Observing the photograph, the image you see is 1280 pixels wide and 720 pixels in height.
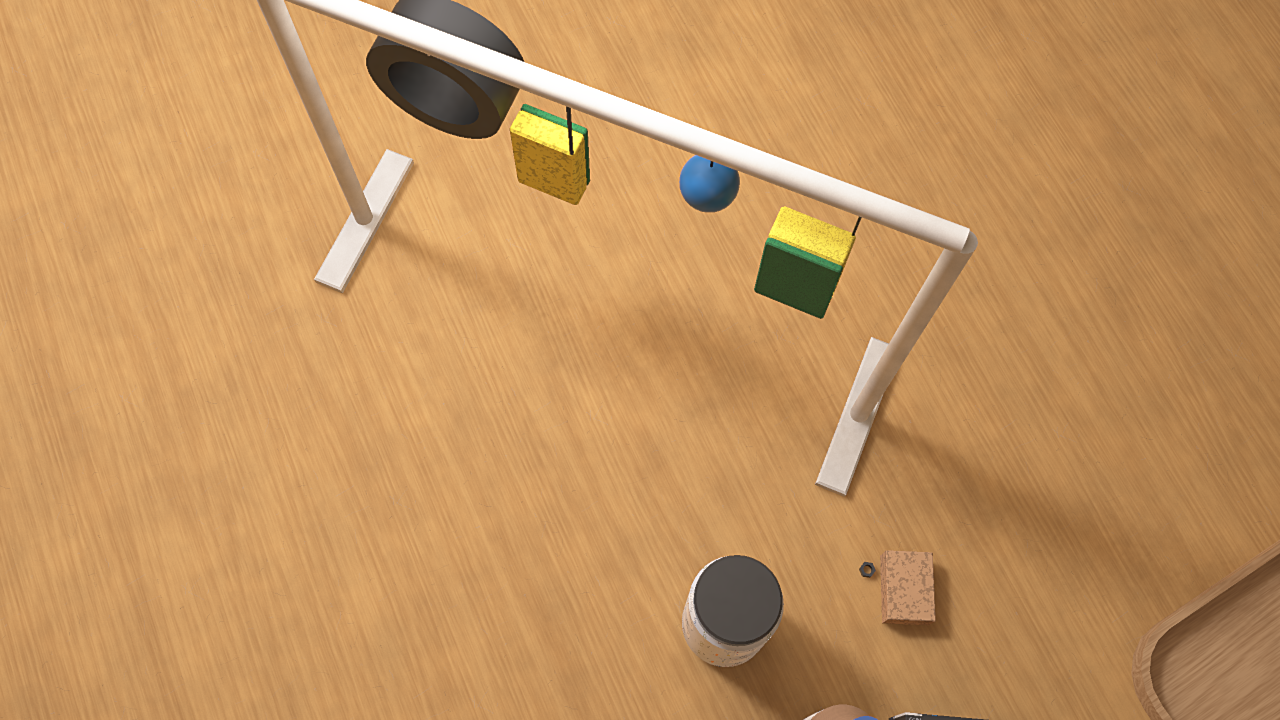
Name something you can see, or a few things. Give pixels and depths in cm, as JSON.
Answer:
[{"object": "ball", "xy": [708, 185], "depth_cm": 86.9}, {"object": "sponge", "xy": [803, 262], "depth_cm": 87.6}]

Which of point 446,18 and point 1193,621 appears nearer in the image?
point 446,18

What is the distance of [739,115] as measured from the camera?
1.308 meters

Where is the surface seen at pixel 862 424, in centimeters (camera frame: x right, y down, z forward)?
(21.3, 6.2, 118.0)

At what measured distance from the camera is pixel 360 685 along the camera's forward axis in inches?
43.38

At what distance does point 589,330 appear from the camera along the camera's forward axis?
4.007 feet

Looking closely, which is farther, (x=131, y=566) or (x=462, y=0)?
(x=462, y=0)

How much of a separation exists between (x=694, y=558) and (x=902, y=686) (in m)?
0.218

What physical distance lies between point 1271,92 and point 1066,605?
61.9cm

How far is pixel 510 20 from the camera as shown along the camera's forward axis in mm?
1344

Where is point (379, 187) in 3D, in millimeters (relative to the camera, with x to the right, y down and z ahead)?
(-266, -176, 1258)

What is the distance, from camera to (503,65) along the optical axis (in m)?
0.855

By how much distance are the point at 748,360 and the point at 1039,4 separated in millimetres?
537

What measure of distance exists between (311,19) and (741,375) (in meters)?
0.612

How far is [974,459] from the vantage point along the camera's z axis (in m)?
1.182

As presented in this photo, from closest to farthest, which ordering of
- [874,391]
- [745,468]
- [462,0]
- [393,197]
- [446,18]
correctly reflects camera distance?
[446,18] → [874,391] → [745,468] → [393,197] → [462,0]

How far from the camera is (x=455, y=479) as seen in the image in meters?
1.168

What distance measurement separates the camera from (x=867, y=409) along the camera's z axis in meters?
1.142
